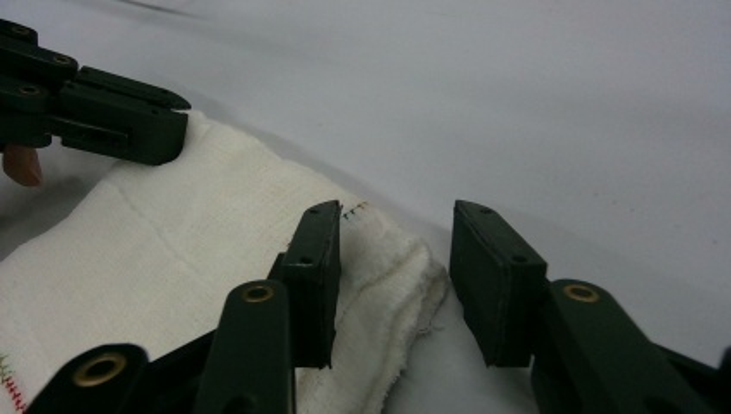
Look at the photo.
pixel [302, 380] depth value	8.1 cm.
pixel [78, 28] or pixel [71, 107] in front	Pixel [71, 107].
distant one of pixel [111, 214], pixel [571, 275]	Pixel [111, 214].
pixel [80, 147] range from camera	13.7 cm.
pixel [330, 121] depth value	15.4 cm.
